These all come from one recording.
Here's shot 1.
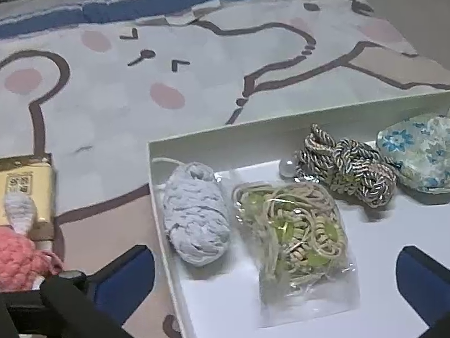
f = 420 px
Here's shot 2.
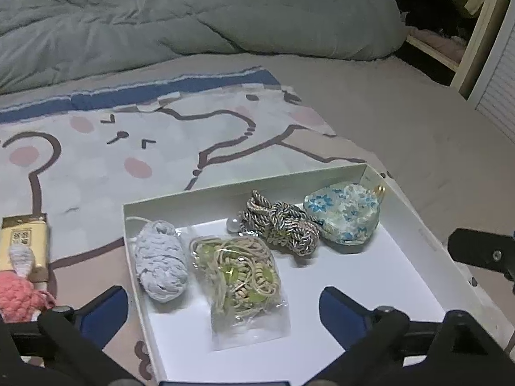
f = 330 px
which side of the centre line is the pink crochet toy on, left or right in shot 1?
left

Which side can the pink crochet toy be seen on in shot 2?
left

